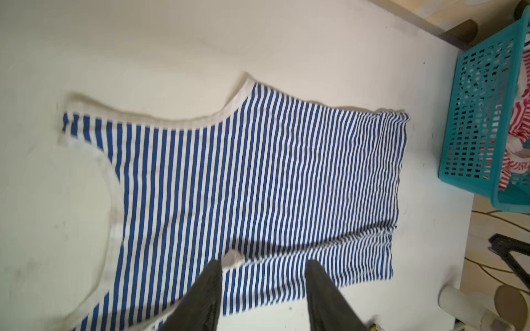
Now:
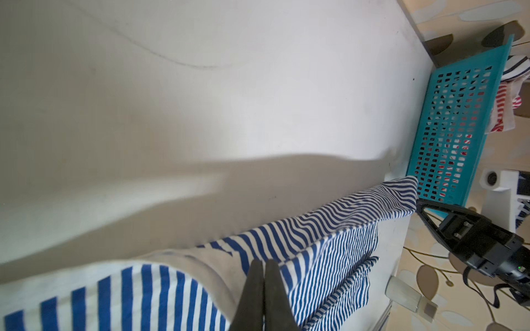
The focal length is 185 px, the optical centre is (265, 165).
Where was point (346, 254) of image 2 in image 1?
[352, 206]
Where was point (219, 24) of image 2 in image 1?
[242, 36]
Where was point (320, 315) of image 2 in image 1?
[324, 247]
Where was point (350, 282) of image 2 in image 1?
[360, 236]
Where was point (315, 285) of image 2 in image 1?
[317, 216]
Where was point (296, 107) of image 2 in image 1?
[287, 75]
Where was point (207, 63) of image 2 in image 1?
[236, 52]
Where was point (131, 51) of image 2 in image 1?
[208, 48]
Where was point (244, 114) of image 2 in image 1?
[254, 75]
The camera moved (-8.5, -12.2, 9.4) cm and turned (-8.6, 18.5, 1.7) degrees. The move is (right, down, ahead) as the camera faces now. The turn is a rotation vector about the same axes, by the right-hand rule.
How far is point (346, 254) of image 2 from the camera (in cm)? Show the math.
Match in image 1: (352, 206)
Lens distortion: small, but non-square pixels can throw off triangulation
Estimated depth ≈ 30.2 cm
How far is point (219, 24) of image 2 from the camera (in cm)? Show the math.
Match in image 1: (242, 36)
Lens distortion: small, but non-square pixels can throw off triangulation
Estimated depth ≈ 11.0 cm
